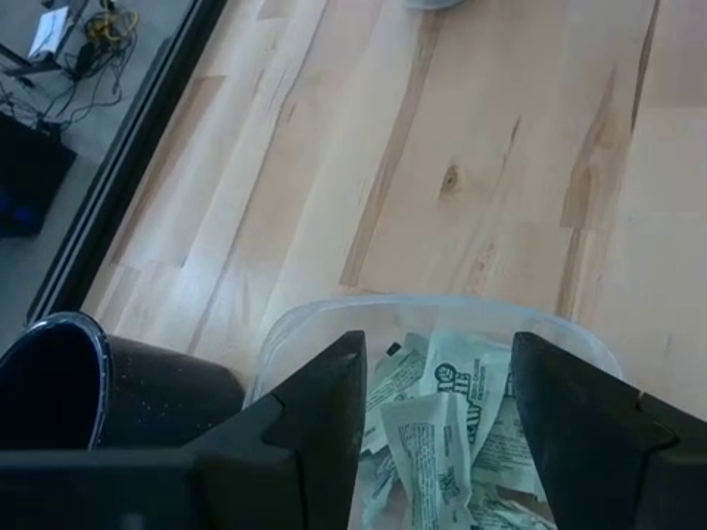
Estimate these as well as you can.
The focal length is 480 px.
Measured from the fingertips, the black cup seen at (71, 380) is 22 cm away.
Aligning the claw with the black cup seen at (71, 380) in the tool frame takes 17 cm left and 8 cm down.
